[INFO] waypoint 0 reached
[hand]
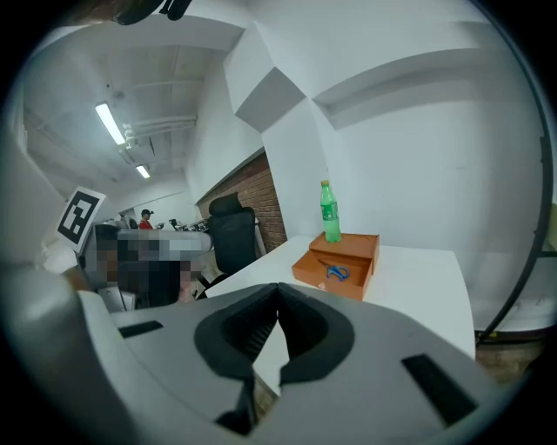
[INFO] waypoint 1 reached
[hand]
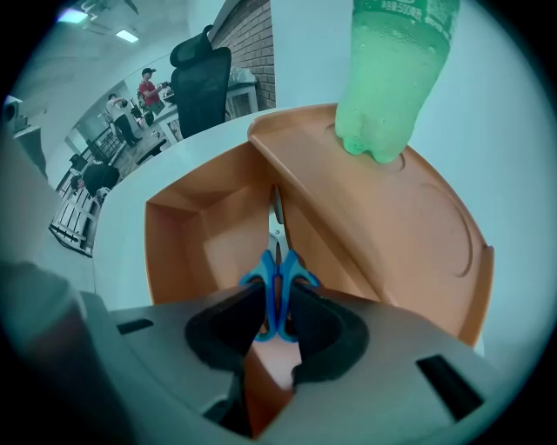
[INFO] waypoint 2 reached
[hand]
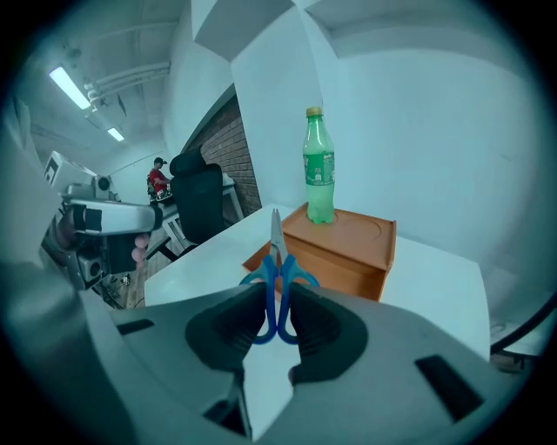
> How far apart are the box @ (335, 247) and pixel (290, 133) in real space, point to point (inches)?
Roughly 15.1 inches in a straight line.
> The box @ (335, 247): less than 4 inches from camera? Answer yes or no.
no
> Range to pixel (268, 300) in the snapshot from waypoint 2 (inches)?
Close to 4.0 inches.
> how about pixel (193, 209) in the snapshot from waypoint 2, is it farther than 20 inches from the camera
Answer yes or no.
yes
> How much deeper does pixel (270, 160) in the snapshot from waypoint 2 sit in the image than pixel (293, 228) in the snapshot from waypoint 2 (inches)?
It's 8.7 inches farther away.
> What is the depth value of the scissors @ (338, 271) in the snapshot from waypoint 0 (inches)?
I'd estimate 15.7 inches.
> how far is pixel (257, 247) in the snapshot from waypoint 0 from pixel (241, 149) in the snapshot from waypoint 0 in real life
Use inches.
About 47.0 inches, straight-line.
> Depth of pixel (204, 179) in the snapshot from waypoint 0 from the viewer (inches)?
Approximately 96.5 inches.
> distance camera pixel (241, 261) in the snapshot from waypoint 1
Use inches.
4.8 inches from the camera.
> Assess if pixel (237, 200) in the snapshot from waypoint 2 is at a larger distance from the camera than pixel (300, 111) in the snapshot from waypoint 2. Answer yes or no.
yes
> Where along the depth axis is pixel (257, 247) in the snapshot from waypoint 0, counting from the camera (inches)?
Around 67.7 inches.
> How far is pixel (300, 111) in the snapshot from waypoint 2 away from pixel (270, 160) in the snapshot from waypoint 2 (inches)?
Roughly 9.3 inches.
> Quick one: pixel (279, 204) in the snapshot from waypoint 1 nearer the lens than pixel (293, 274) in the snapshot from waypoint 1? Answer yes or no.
no
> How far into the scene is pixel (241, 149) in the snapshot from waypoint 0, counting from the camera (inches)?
About 44.6 inches.
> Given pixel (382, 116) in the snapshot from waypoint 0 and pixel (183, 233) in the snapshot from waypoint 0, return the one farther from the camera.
That's pixel (382, 116) in the snapshot from waypoint 0.
